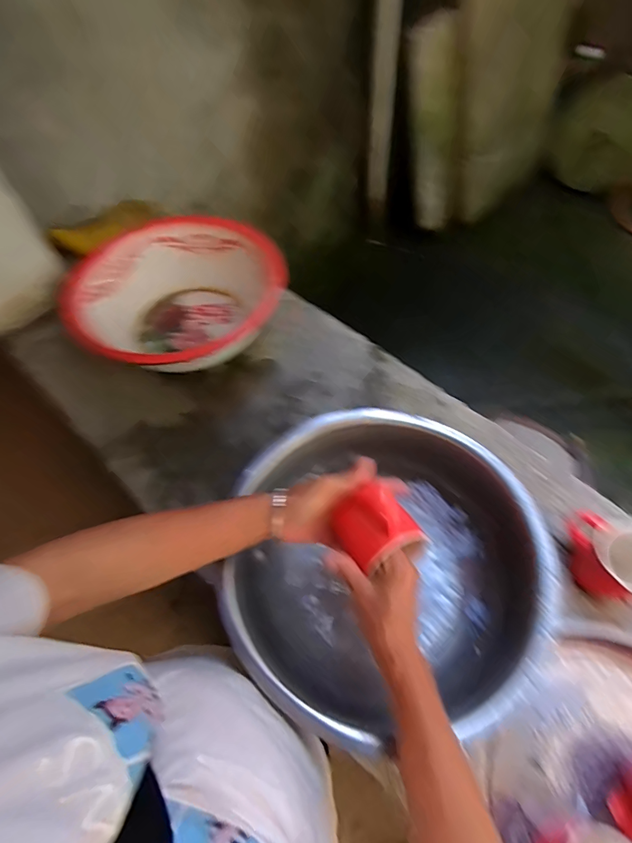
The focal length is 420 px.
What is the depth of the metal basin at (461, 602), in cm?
52.1
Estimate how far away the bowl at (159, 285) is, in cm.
75.6
